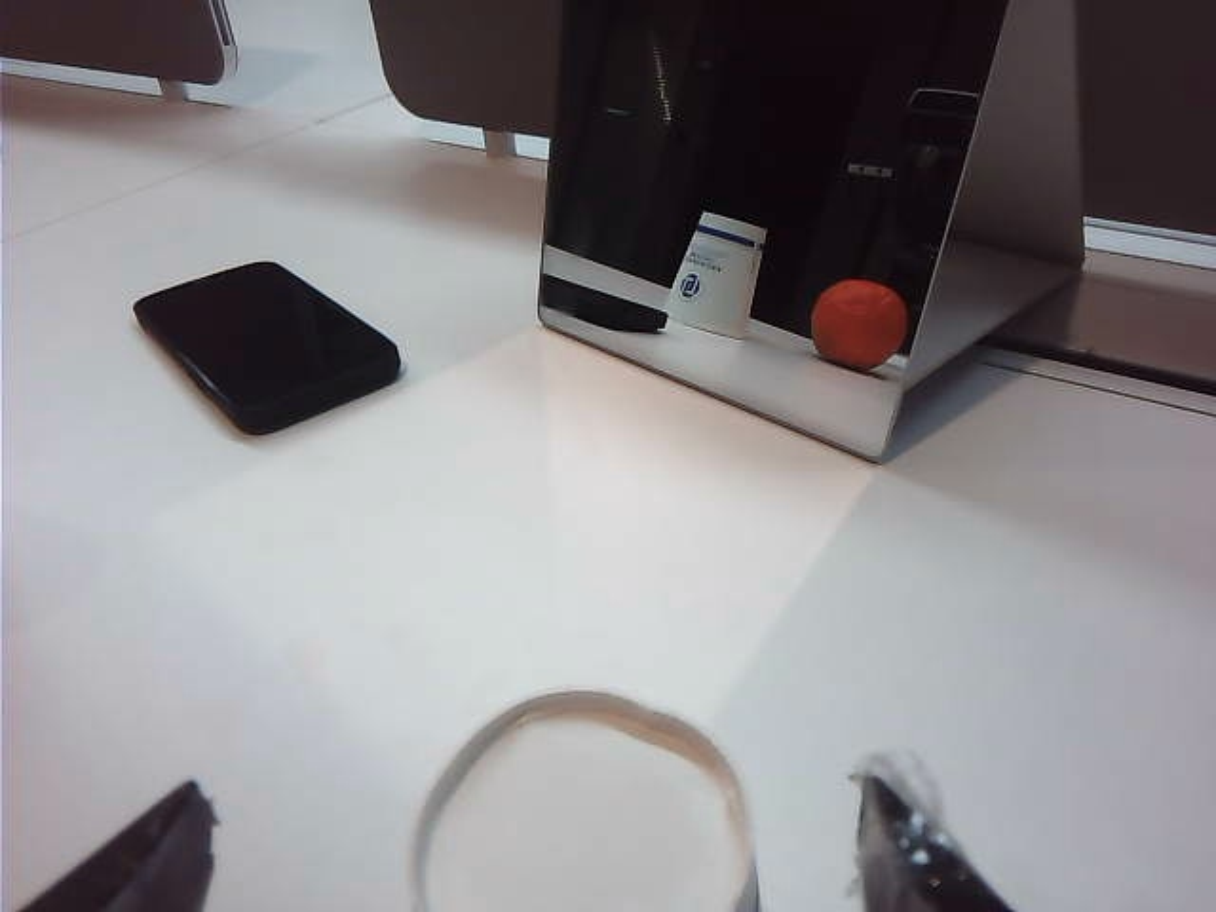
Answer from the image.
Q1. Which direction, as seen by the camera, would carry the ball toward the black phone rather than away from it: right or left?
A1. Left.

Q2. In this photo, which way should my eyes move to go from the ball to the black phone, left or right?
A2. Left.

